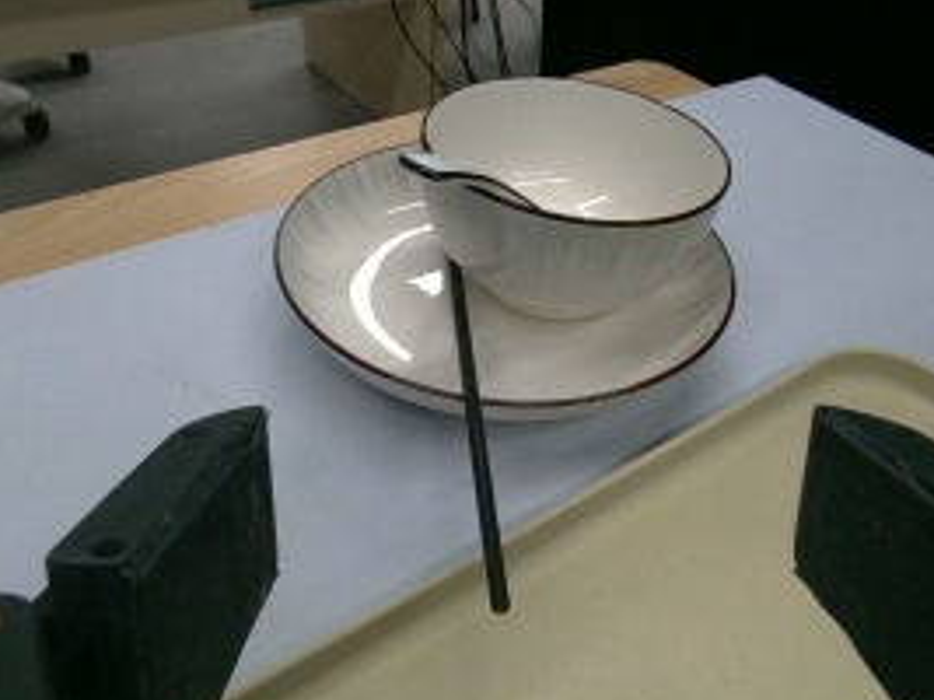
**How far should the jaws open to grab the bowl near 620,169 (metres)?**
Looks like 0.108 metres.

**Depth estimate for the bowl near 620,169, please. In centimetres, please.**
I'd estimate 31.9 centimetres.

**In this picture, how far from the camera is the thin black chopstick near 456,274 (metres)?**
0.286 metres.

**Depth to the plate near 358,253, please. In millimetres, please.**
The camera is 327 millimetres from the plate near 358,253.

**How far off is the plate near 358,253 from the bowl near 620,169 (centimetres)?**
That's roughly 11.7 centimetres.

